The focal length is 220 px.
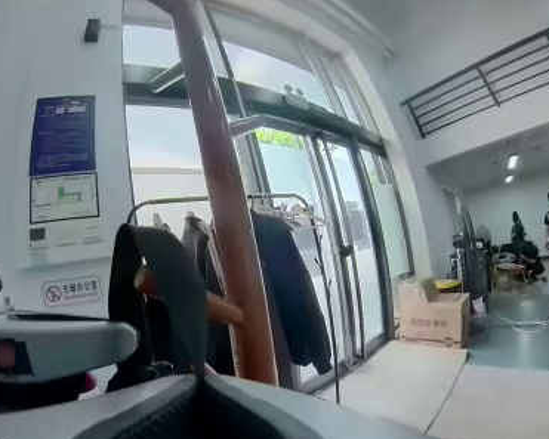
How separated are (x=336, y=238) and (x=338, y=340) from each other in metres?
0.933

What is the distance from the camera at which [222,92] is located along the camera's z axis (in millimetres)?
1719

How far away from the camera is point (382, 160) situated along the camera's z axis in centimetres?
349.3

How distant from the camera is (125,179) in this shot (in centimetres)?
84.0

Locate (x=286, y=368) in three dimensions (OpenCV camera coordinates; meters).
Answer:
(0.074, 0.553, 0.741)

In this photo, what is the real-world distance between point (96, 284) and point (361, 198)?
8.847 ft

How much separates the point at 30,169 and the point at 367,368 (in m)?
2.853

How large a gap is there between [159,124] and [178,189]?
1.726 feet

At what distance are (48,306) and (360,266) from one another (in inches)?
99.47

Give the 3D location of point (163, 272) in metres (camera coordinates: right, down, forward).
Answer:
(-0.054, 0.025, 0.098)

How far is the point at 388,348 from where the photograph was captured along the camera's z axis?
7.381ft

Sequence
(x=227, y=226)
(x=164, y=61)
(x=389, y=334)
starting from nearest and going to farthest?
(x=227, y=226)
(x=164, y=61)
(x=389, y=334)

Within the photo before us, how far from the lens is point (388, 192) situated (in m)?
3.256

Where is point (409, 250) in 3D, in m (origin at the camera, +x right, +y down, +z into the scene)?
(1.979, 0.375, 3.217)

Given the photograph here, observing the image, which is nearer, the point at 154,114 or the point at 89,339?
the point at 89,339

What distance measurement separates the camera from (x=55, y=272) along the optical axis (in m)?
0.568

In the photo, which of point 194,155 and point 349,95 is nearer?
point 194,155

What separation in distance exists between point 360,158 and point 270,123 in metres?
1.309

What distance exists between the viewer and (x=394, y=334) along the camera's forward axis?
2453mm

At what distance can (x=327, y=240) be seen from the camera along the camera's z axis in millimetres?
2052

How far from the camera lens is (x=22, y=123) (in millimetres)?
594

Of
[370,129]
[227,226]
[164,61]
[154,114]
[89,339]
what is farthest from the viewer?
[370,129]
